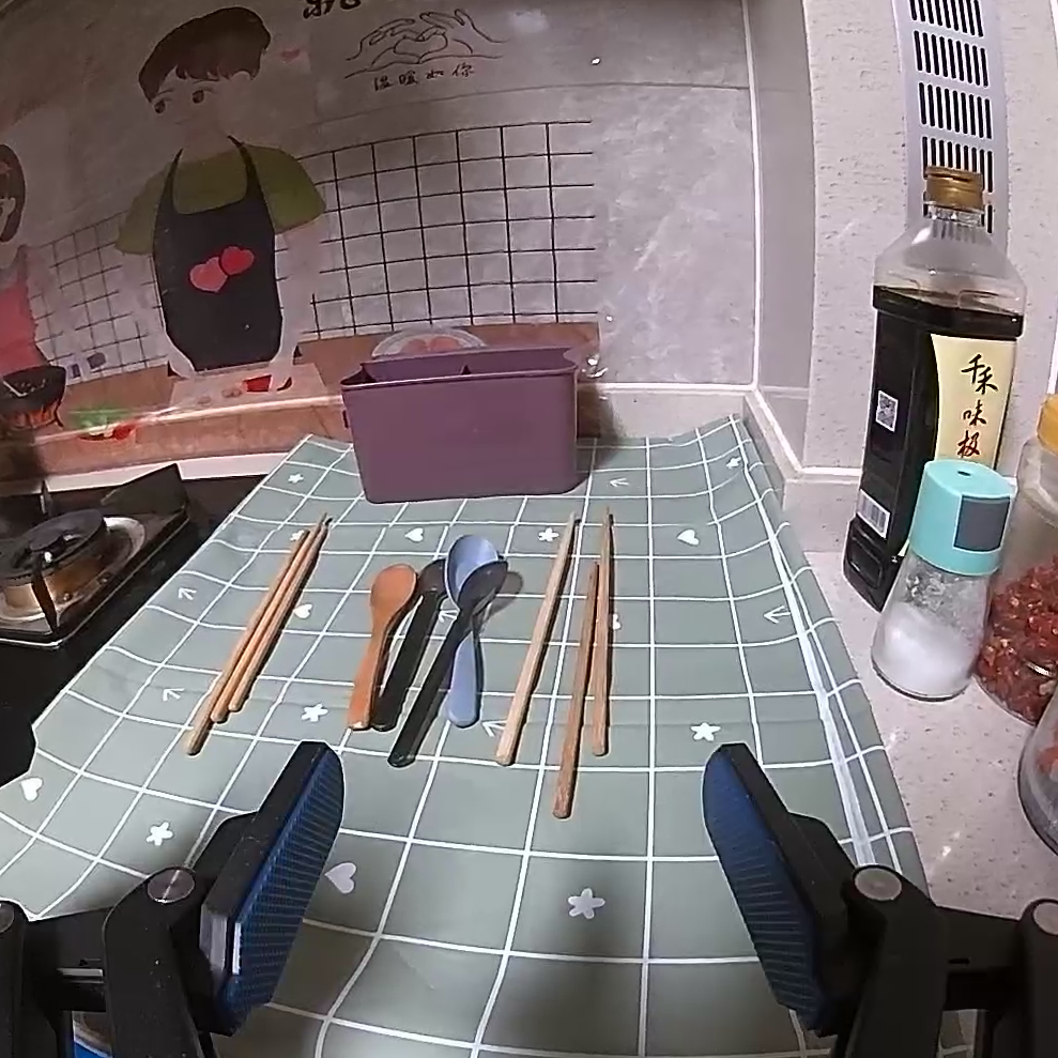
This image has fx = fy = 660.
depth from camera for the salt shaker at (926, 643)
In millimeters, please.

~289 mm.

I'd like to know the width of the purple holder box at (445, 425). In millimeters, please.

~182 mm.

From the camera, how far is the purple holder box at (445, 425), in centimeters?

~50.8 cm.

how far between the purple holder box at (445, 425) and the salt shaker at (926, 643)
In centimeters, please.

~37.8 cm.

